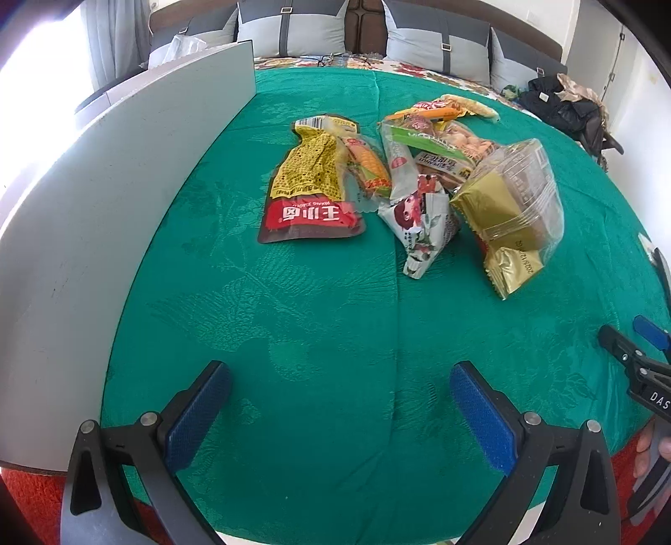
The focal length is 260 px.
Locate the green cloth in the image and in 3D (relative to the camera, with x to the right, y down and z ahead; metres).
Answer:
(336, 327), at (-0.001, 0.019, 0.127)

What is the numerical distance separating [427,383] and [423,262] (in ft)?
0.212

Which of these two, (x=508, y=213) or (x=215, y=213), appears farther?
(x=215, y=213)

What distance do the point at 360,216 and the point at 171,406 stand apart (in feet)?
0.463

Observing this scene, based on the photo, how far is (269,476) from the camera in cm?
8.9

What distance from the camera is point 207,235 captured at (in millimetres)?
155

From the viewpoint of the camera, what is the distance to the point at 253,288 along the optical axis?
0.448 feet

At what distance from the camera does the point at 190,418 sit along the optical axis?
0.230 feet

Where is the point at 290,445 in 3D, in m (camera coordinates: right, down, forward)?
(-0.021, 0.069, 0.097)

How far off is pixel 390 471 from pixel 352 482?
0.058 feet

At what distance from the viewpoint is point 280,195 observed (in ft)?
0.529

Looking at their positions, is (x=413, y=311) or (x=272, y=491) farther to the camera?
(x=413, y=311)

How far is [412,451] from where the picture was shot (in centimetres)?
9.7

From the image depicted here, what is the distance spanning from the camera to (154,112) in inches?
4.55

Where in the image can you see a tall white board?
[97, 201]

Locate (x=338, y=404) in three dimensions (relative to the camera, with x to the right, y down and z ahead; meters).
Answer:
(0.000, 0.052, 0.108)

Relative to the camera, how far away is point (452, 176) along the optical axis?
6.99 inches

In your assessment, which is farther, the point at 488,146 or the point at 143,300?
the point at 488,146

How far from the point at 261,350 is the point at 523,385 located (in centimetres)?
14.4
